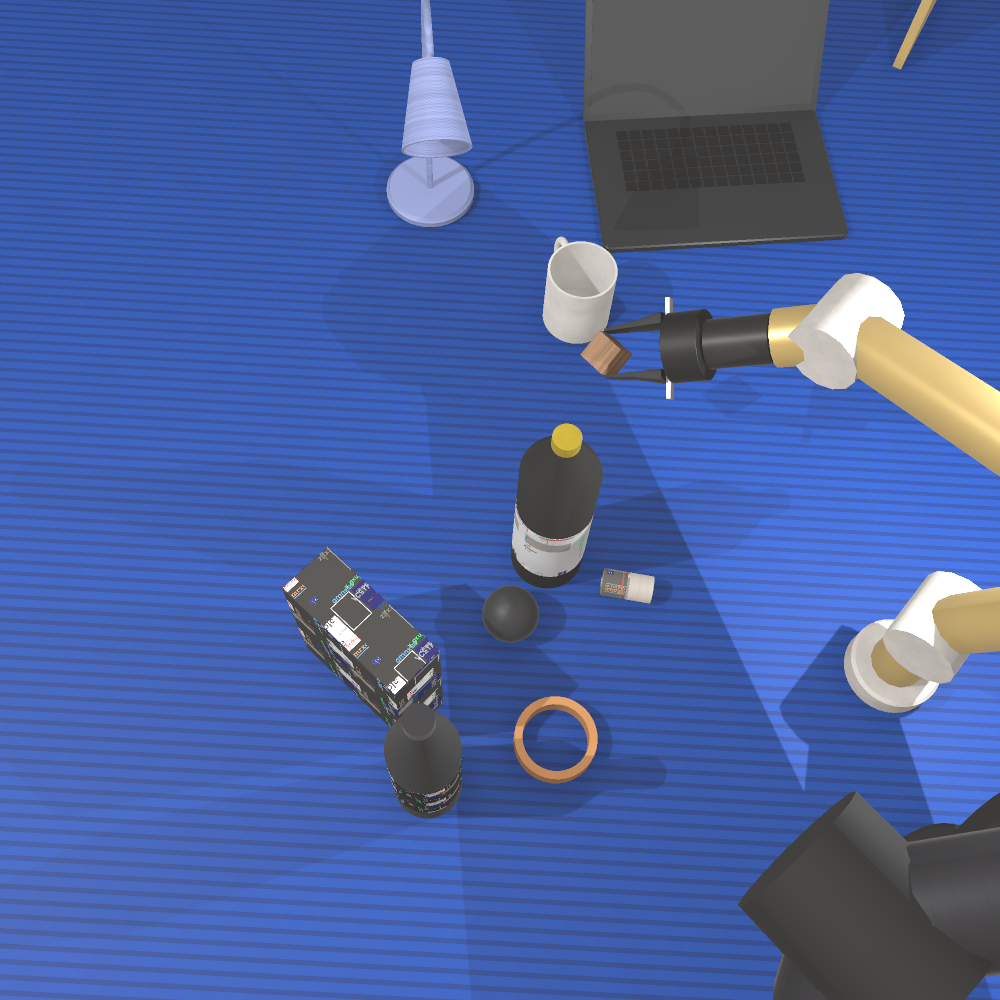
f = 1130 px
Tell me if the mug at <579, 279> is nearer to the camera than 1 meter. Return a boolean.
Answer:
false
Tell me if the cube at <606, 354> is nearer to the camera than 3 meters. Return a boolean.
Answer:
true
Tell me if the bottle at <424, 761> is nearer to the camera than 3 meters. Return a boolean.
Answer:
true
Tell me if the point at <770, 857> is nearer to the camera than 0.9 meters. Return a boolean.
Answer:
false
